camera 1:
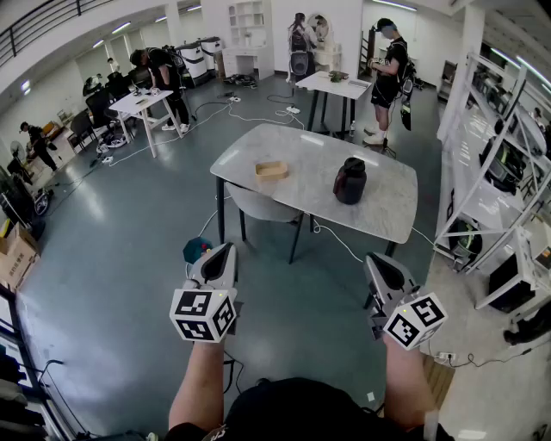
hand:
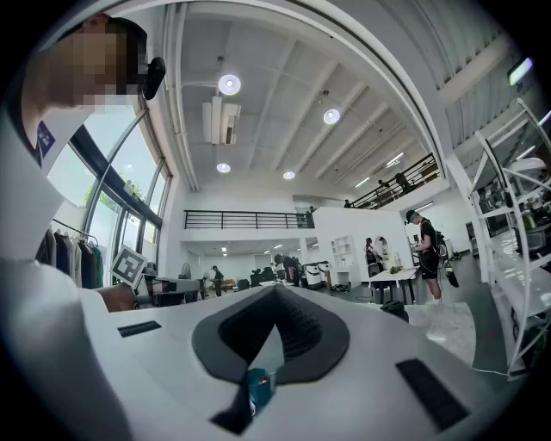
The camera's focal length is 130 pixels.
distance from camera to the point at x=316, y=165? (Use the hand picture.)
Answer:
23.1 feet
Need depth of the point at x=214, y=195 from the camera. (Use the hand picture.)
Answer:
17.7 feet
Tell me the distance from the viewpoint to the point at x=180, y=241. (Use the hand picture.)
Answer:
13.8 feet
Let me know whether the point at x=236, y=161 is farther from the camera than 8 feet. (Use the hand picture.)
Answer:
yes
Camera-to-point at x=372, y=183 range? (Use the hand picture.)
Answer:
24.4 feet
